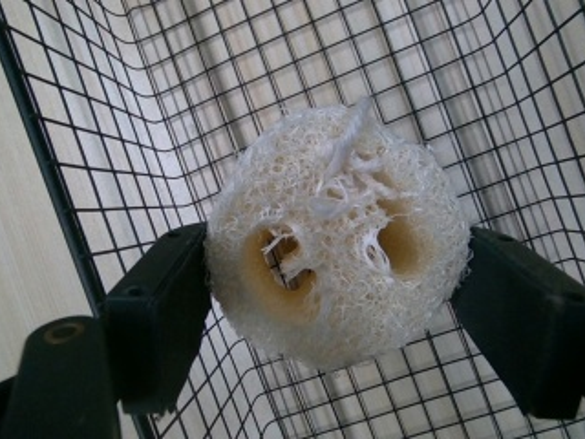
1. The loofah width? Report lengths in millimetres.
I'd estimate 52 millimetres.
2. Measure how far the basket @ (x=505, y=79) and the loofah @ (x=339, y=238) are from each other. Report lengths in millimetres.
Close to 131 millimetres.
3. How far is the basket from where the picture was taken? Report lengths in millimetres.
161 millimetres, roughly.
